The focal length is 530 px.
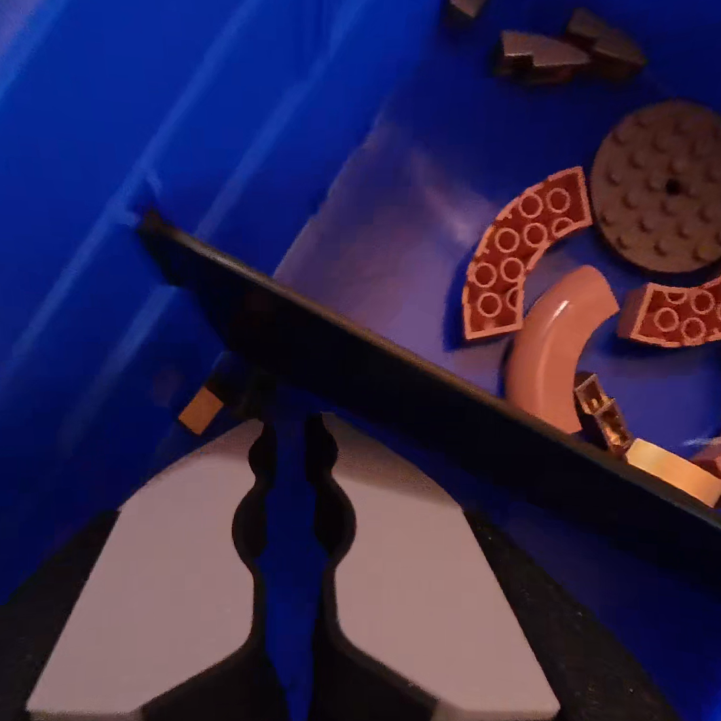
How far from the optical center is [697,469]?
0.503ft

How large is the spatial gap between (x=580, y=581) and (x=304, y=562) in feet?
0.268

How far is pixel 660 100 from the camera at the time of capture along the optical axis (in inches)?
7.23

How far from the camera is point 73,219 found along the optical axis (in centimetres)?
6.9

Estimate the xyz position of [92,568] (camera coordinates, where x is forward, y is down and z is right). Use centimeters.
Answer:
(7.3, 3.3, -4.2)

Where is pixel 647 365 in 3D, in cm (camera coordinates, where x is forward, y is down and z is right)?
(16.8, 0.5, 8.2)

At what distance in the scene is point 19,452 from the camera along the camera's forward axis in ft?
0.258

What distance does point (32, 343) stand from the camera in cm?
7.1

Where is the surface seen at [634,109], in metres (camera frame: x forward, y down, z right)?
(0.182, -0.067, 0.076)

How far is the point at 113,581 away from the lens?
0.232ft

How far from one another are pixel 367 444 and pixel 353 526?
1.08 inches

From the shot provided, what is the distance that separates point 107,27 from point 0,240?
2.6cm

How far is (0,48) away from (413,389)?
0.221ft

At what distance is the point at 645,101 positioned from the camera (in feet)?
0.601

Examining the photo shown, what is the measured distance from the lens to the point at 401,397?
0.103m

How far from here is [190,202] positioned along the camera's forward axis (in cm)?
9.3
